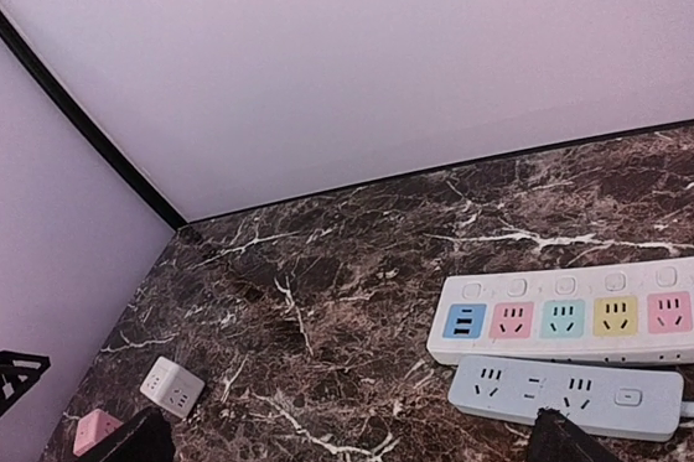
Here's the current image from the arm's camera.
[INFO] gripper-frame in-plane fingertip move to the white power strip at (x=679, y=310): right: 23.3 cm and down: 6.9 cm
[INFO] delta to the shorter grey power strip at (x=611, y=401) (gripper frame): right: 17.2 cm, down: 11.7 cm and forward: 9.4 cm
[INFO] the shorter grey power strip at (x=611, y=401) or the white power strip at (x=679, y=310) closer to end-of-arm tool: the shorter grey power strip
